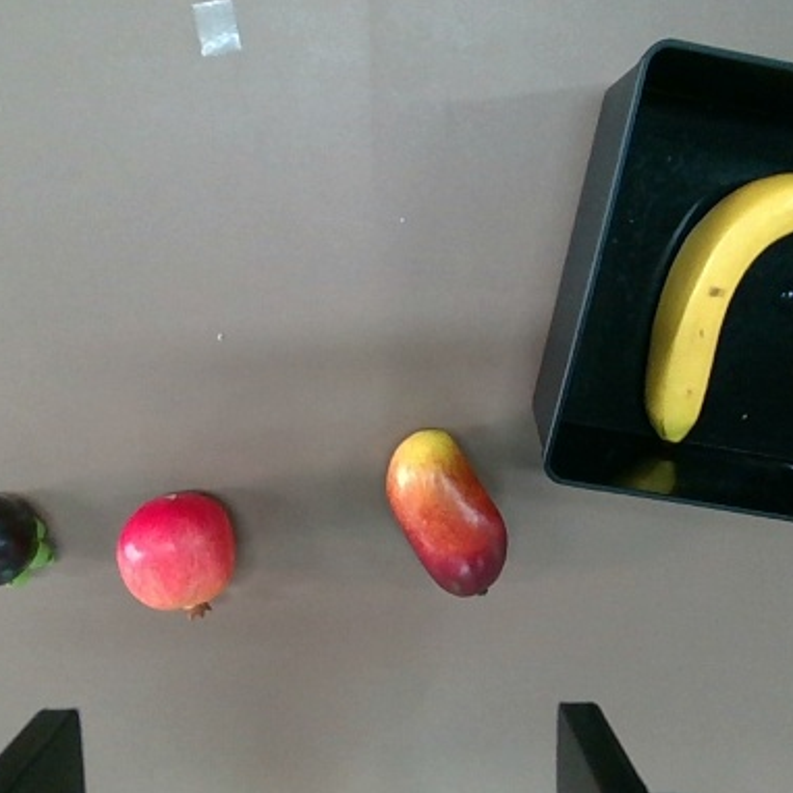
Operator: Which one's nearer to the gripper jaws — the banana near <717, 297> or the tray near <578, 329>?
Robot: The tray is the nearer one.
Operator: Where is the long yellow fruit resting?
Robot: In the black bin
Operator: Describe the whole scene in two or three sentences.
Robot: A plain greyish-brown surface holds a few pieces of produce: a round pinkish-red fruit, an oblong red and yellow fruit, and a dark item with green leafy parts cut off at the left edge. A black container at the right has a banana in it. Two dark gripper fingers show at the bottom, and a small piece of shiny tape is stuck near the top.
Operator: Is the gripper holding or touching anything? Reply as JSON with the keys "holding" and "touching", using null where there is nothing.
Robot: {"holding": null, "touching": null}
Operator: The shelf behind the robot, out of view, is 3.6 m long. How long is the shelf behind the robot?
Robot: 3.6 m
